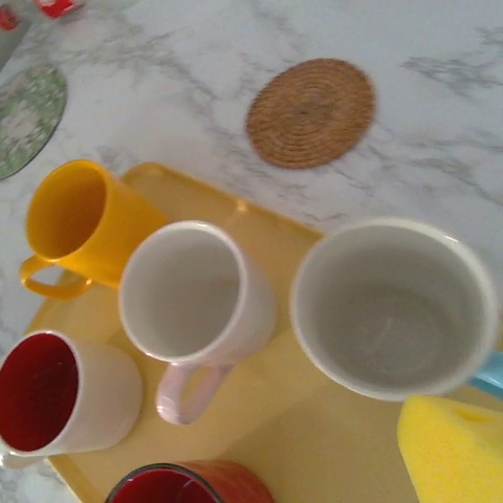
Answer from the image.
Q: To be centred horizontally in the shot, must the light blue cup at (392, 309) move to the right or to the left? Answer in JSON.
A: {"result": "left"}
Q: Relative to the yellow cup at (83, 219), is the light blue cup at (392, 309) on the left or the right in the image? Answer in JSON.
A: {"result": "right"}
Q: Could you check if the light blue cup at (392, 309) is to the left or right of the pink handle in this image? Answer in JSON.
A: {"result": "right"}
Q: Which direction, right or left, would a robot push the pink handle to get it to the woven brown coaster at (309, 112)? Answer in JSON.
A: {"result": "right"}
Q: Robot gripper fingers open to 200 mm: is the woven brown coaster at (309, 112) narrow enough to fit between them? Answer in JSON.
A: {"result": true}
